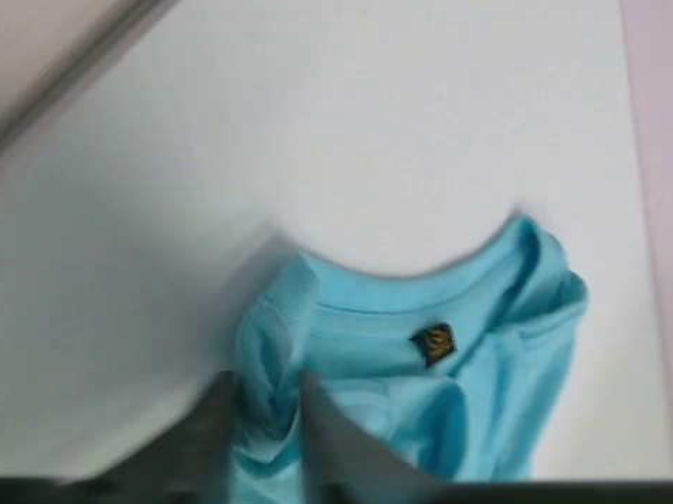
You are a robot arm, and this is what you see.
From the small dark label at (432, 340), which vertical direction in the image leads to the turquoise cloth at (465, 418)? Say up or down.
Down
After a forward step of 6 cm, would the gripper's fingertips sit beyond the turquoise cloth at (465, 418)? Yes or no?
Yes
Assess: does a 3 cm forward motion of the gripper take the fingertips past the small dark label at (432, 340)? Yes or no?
No
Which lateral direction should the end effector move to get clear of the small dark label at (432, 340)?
Left
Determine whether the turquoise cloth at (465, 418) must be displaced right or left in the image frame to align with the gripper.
Left
